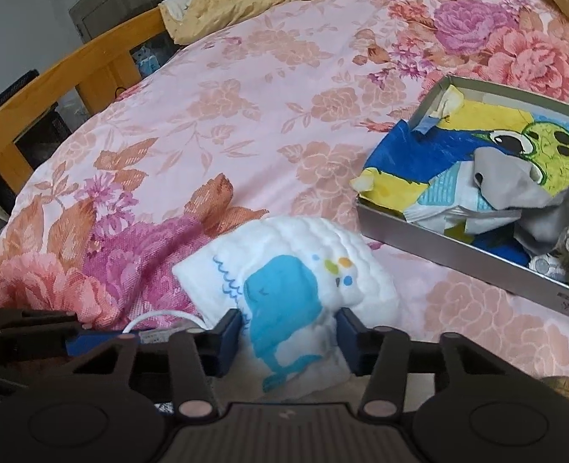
Q: Work out how far the surface at (243, 215) is from the camera's viewpoint. Tell me briefly.
A: Around 256 mm.
Q: Answer this for the image: the surface at (388, 291) closer to the camera than the surface at (252, 44)?
A: yes
Q: Estimate the distance between the camera and the surface at (326, 38). Answer in a sentence.
A: It's about 383 mm away.
Q: How far does the surface at (236, 272) lie from the point of view of this shot? Tell me briefly.
A: 159 mm from the camera.
Q: Can you measure the surface at (243, 215) to the surface at (388, 291)? Answer in a sentence.
A: It's about 139 mm.
